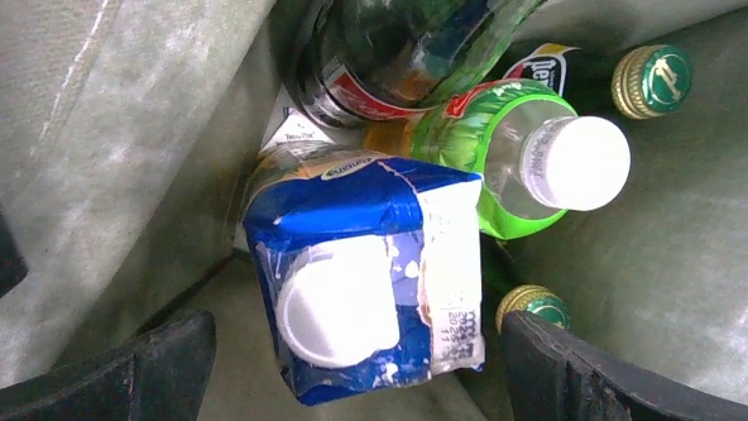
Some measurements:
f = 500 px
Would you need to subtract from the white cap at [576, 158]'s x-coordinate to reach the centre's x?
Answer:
yes
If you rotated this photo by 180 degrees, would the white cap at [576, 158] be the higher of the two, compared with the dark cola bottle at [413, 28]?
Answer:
yes
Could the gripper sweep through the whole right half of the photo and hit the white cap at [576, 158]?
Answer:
yes
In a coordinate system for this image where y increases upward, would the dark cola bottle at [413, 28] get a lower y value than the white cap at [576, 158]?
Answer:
no
